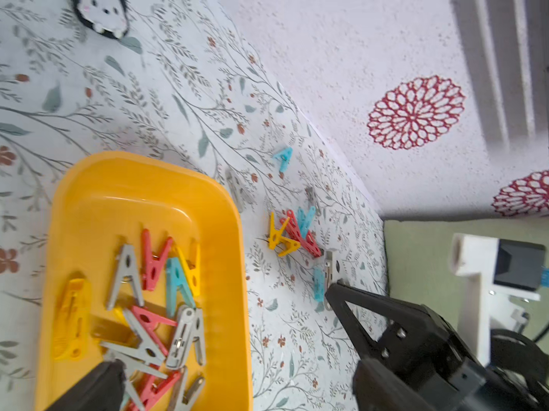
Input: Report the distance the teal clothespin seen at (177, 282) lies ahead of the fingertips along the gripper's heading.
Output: around 0.152 meters
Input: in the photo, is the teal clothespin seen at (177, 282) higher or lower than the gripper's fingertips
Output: higher
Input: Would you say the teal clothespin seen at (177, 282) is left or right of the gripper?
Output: left
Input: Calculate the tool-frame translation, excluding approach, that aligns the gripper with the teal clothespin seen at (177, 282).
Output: 0.069 meters left, then 0.079 meters down
